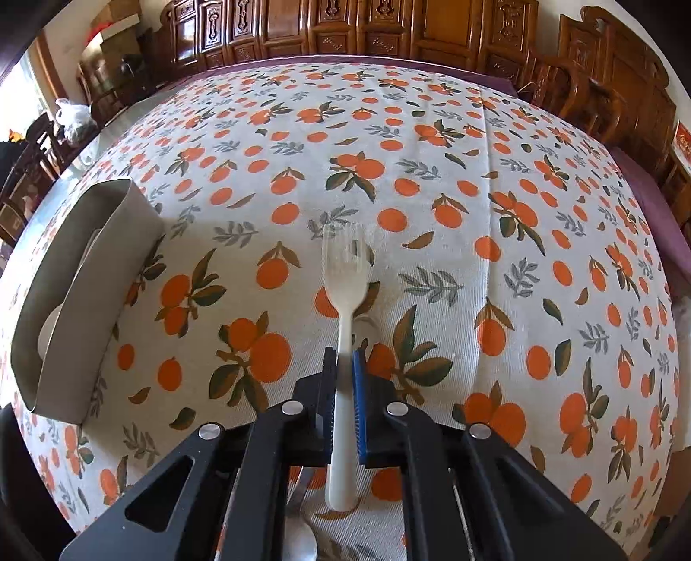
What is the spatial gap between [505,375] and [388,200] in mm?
143

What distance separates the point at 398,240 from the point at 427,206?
41 millimetres

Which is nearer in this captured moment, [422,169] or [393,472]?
[393,472]

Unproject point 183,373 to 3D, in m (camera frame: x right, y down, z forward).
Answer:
(-0.098, 0.050, 0.136)

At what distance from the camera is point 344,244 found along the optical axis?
0.169m

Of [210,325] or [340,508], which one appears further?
[210,325]

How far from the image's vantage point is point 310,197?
0.193 m

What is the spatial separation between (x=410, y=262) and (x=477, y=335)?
60 mm

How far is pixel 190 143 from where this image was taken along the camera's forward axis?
26.6 centimetres

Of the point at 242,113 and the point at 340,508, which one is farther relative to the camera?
the point at 242,113

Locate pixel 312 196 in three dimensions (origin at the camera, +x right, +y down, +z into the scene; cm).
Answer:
(-2.4, -7.3, 19.4)

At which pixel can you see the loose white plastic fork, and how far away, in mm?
(346, 298), 146 mm

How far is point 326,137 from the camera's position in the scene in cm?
23.4

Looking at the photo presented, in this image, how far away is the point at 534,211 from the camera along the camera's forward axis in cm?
18.0

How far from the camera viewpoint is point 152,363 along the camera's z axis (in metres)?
0.139

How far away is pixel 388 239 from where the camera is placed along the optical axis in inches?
6.72

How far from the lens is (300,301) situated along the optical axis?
0.504 feet

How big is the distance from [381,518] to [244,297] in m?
0.149
